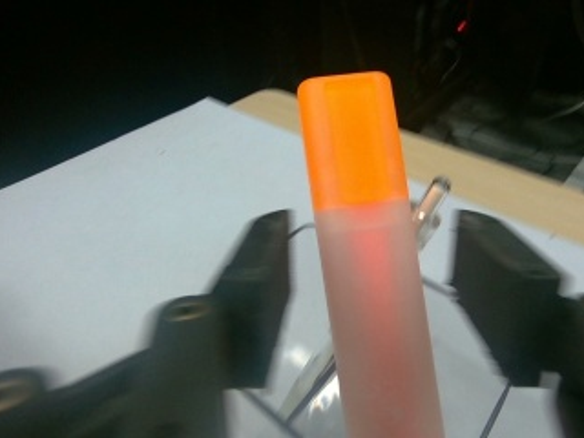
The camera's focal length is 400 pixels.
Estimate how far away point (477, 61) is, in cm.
172.1
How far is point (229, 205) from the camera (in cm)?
32.3
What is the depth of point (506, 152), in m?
1.49
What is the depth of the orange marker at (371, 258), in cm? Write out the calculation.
Physical size ≈ 2.2 cm
Opposite edges: (322, 265), (416, 252)
Size in pixels = √((416 - 322)² + (265 - 252)²) = 95 px
Distance = focal length · physical size / size in pixels = 400 · 2.2 / 95 = 9.3 cm
